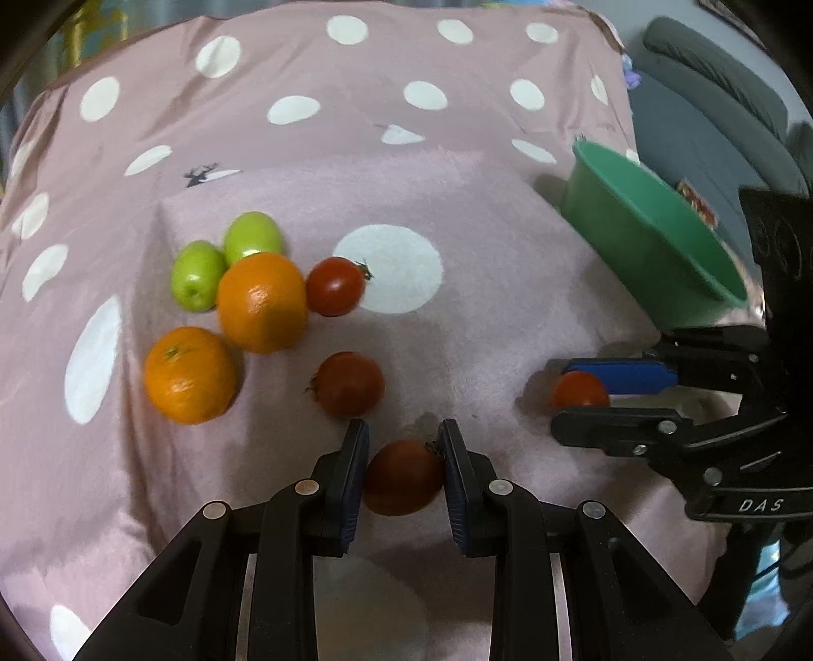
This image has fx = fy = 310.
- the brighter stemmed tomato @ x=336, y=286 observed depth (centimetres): 15
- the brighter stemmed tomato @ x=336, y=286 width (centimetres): 3
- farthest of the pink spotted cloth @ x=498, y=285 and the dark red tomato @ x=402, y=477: pink spotted cloth
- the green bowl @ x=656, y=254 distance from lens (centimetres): 14
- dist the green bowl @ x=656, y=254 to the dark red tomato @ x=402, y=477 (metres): 0.19
